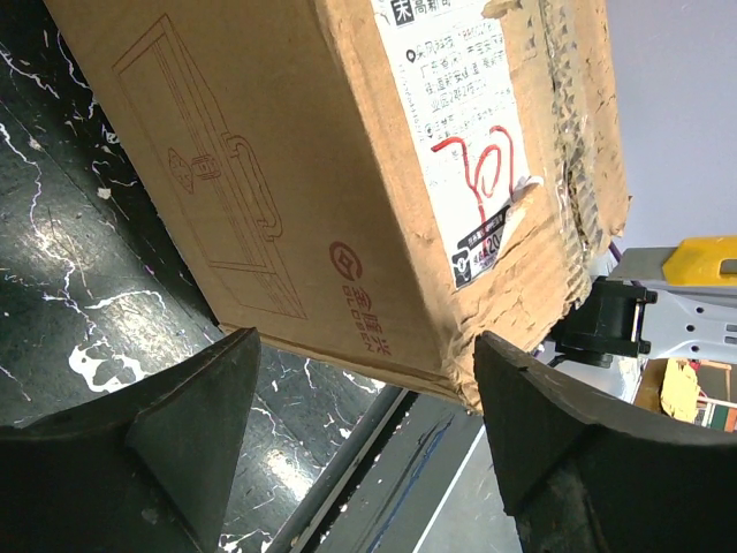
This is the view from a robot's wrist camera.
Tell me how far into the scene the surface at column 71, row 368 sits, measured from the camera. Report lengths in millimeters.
Looks like 234 mm.

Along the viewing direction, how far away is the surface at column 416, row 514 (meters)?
The depth is 0.443 m.

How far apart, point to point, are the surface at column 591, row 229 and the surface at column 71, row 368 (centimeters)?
roughly 26.7 cm

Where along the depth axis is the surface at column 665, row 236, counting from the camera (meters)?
Somewhere near 0.705 m.

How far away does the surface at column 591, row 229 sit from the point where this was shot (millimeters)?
The surface at column 591, row 229 sits about 199 mm away.

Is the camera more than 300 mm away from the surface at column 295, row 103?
nope

